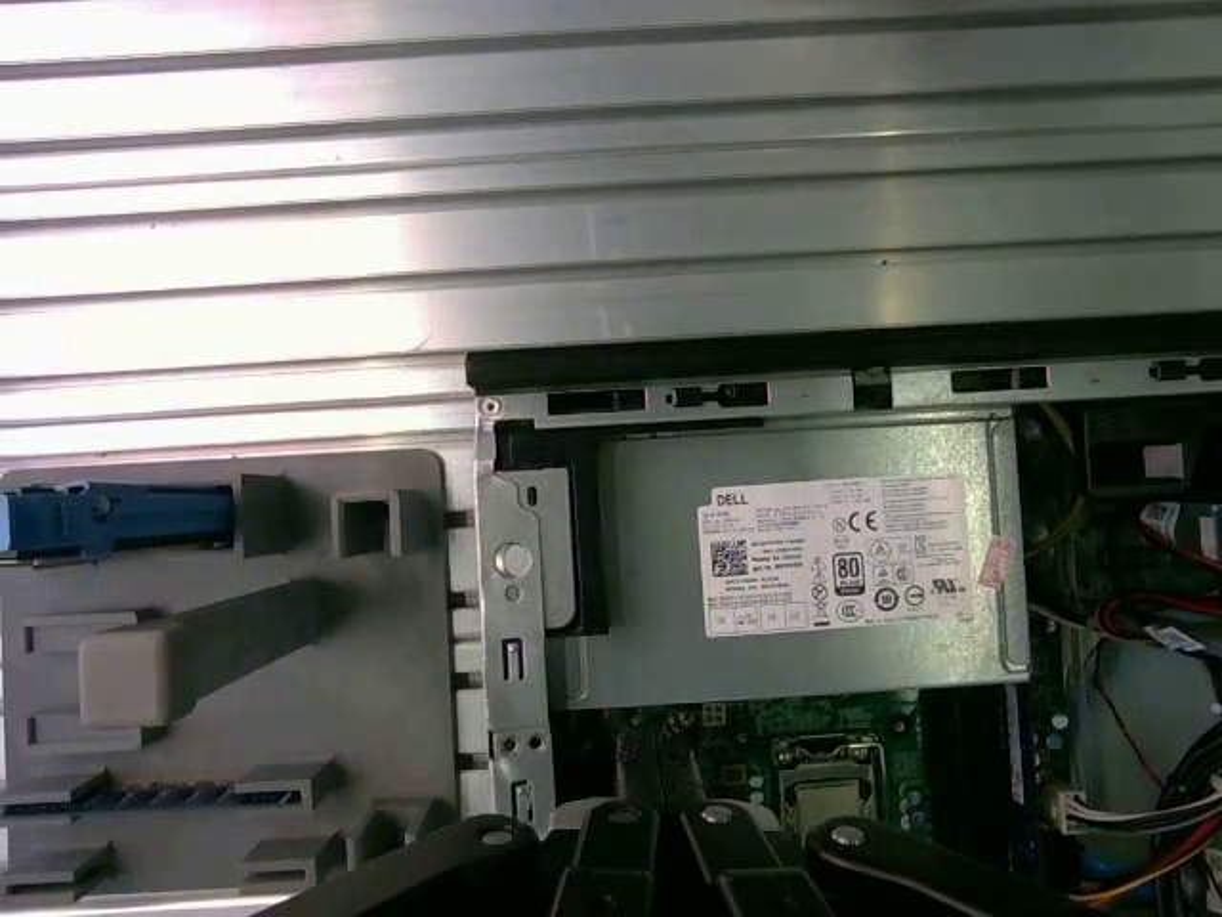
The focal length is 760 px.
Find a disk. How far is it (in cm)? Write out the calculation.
Pixel: (117, 518)
Edges: (118, 484), (118, 551)
Size in the image = 551 − 484 = 67 px
Real size ≈ 2.3 cm
Distance from the camera = focal length × real size / size in the image = 760 × 2.3 / 67 = 26.1 cm
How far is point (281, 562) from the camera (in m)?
0.36
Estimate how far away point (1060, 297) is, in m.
0.38
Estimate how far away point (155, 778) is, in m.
0.36
